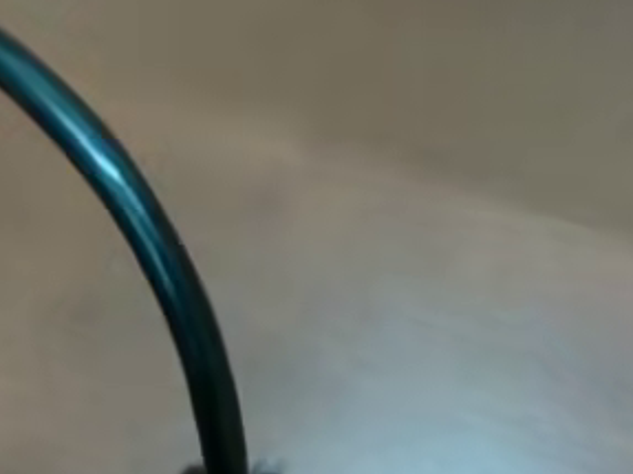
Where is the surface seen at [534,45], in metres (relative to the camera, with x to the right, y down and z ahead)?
(0.119, -0.106, 0.414)

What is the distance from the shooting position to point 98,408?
0.45m

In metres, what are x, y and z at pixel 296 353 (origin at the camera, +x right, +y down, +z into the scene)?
(-0.014, 0.077, 0.472)

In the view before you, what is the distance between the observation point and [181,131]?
21.07 inches

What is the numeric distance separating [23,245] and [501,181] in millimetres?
345

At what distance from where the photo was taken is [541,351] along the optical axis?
0.49 metres

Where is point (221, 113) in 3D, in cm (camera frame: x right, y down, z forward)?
(-7.4, -9.4, 54.4)

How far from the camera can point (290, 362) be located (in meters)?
0.47

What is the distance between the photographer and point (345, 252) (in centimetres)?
50.4

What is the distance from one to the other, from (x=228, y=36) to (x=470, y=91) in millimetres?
163

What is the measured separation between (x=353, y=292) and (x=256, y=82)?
0.542ft

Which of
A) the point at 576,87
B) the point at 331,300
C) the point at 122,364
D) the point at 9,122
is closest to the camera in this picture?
the point at 576,87

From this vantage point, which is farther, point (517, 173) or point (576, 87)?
point (517, 173)

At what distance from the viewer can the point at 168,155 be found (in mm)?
525

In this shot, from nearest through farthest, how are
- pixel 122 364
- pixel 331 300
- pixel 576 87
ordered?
pixel 576 87 < pixel 122 364 < pixel 331 300

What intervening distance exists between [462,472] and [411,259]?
145 mm

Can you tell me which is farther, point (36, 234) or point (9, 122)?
point (9, 122)

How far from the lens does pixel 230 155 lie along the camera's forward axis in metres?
0.53

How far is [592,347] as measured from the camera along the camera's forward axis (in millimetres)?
491

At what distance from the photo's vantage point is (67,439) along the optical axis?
17.18 inches

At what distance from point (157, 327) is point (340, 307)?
12.4 cm

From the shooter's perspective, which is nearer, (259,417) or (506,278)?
(259,417)
